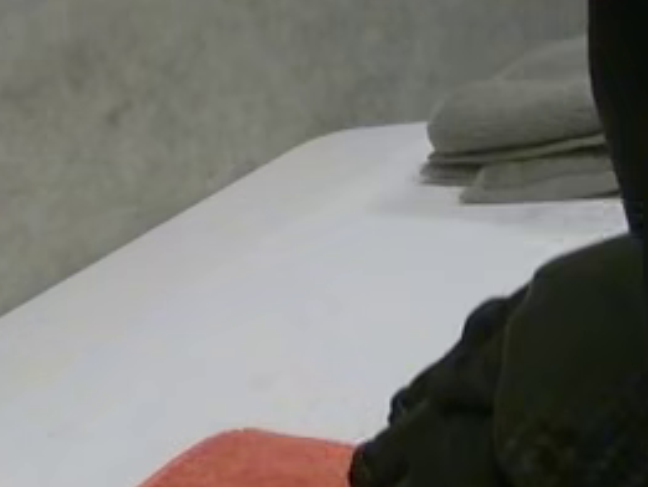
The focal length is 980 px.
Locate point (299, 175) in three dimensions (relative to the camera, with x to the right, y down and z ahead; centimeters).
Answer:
(-2.4, -6.1, 89.8)

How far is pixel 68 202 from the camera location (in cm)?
82.3

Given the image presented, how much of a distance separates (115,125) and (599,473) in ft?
2.445

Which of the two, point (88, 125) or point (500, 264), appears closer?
point (500, 264)

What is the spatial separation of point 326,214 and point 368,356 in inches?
10.33

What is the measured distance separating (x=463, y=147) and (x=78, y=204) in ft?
1.108

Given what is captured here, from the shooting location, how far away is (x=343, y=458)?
34.1 centimetres

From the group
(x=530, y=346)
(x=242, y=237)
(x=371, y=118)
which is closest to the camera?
(x=530, y=346)

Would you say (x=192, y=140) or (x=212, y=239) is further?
(x=192, y=140)

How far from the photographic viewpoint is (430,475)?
195 mm

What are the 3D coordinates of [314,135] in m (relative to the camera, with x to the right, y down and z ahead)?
(-0.013, -0.112, 1.042)

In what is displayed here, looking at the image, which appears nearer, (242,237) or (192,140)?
(242,237)

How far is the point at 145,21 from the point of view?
0.880 m

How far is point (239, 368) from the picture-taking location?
0.528 meters

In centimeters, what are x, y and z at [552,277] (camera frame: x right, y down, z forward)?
(4.3, 0.7, 19.4)

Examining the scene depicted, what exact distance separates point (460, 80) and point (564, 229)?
675mm

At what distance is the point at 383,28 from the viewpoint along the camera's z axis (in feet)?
3.679

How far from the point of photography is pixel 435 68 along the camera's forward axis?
1191mm

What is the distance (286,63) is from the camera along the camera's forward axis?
39.85 inches

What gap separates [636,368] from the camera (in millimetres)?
166

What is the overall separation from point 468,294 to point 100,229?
417 millimetres

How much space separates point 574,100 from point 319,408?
0.915 feet

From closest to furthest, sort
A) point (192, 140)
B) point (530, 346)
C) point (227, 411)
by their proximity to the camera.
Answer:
point (530, 346) → point (227, 411) → point (192, 140)
